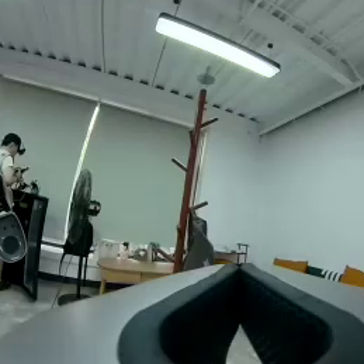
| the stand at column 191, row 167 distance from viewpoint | 36.1 in. |
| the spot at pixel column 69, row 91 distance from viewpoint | 115.4 in. |
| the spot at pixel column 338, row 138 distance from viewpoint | 78.6 in. |
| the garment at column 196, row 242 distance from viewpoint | 31.0 in. |
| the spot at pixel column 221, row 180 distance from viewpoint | 130.7 in. |
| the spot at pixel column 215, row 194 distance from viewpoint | 129.2 in. |
